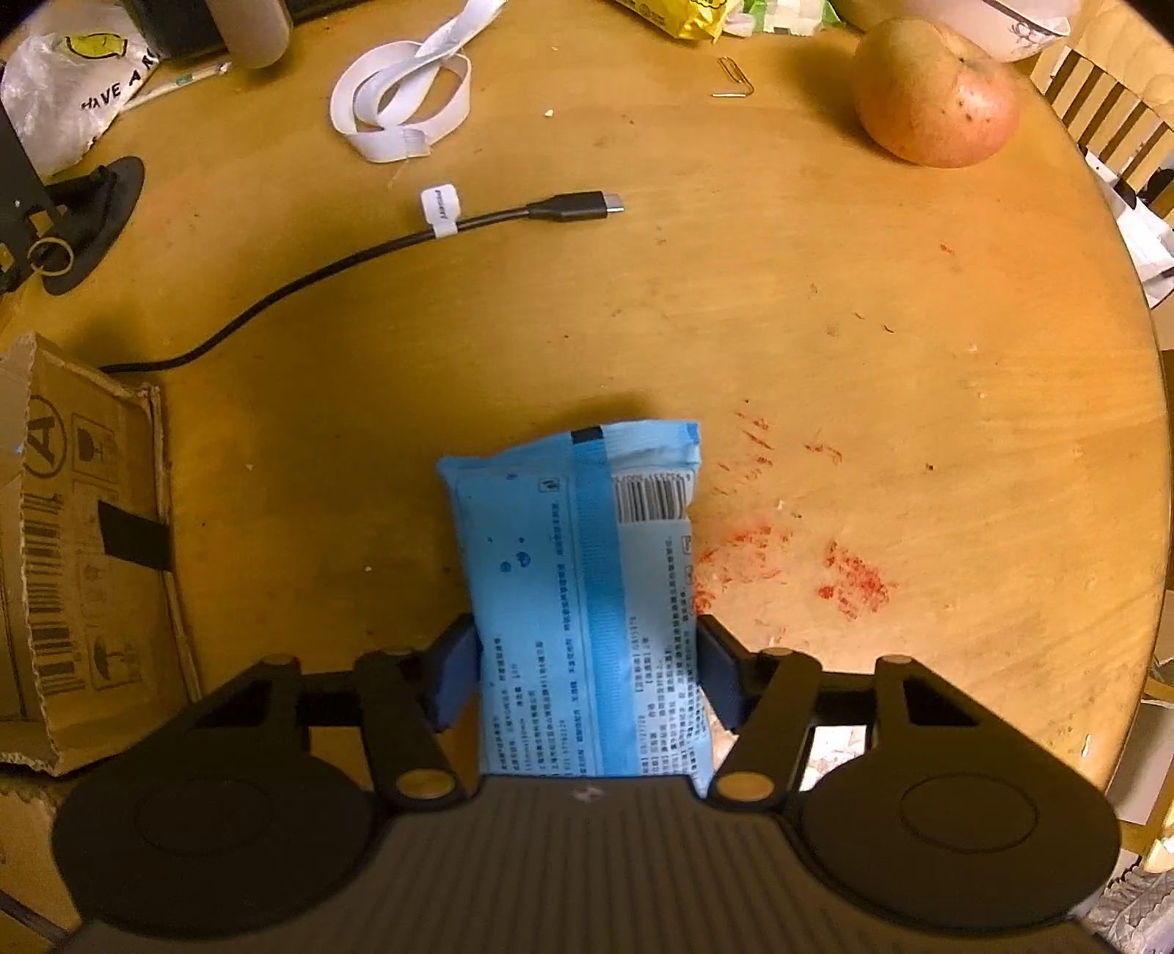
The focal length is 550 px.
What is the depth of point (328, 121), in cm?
18.8
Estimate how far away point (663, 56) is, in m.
0.193
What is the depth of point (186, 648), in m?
0.157
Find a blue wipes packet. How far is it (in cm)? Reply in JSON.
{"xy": [572, 528], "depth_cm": 14.3}
